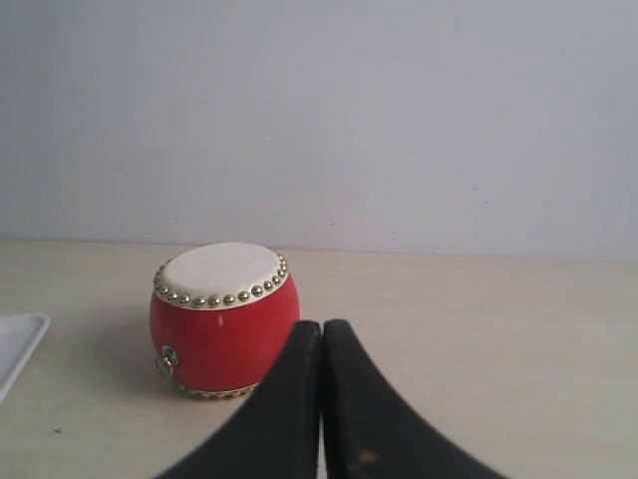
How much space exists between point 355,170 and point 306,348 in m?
0.554

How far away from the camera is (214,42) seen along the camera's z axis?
602mm

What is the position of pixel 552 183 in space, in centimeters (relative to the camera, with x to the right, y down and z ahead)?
(28.6, -4.7, 60.4)

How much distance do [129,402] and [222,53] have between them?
15.99 inches

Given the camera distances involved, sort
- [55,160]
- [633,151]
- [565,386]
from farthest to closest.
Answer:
1. [55,160]
2. [633,151]
3. [565,386]

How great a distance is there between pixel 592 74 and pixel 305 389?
581mm

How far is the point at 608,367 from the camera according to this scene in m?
0.448

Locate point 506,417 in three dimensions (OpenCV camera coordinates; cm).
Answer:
(15.2, 15.7, 39.9)

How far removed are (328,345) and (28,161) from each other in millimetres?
766

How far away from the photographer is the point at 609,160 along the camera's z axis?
0.580 m

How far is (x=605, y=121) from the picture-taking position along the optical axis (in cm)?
56.2

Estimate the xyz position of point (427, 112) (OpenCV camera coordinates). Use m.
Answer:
(0.132, -0.132, 0.593)

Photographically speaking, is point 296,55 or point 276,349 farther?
point 296,55

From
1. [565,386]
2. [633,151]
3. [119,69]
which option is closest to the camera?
[565,386]

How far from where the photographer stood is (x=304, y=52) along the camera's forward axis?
0.588 meters

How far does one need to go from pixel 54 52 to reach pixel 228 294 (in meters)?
0.460

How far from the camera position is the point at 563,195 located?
0.607 m

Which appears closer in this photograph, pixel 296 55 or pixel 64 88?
pixel 296 55

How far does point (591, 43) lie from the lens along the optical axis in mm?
530

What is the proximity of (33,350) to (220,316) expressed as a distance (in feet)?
0.819

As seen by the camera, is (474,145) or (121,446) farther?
(474,145)

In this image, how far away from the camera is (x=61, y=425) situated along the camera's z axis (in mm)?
413

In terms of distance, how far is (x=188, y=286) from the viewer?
0.408 metres
